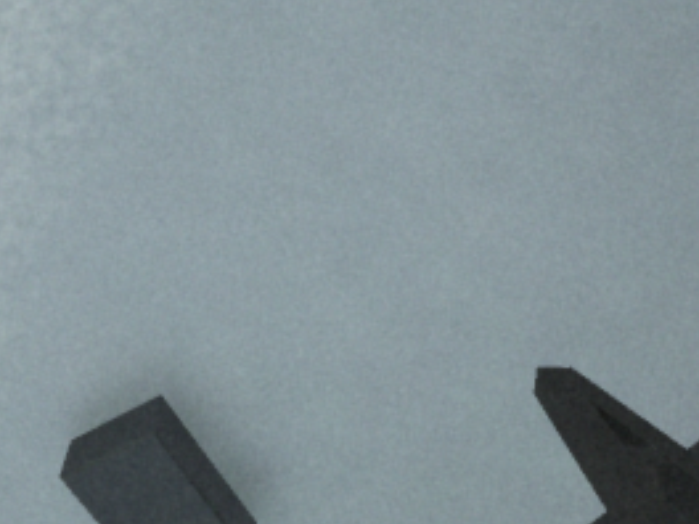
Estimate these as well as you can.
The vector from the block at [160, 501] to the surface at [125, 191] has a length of 9.5 centimetres.
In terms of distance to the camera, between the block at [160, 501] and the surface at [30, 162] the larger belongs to the block at [160, 501].
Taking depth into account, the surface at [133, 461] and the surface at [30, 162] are 9.3 centimetres apart.
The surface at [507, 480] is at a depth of 26.7 centimetres.
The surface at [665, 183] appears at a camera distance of 22.7 centimetres.
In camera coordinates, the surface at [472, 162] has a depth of 21.7 centimetres.
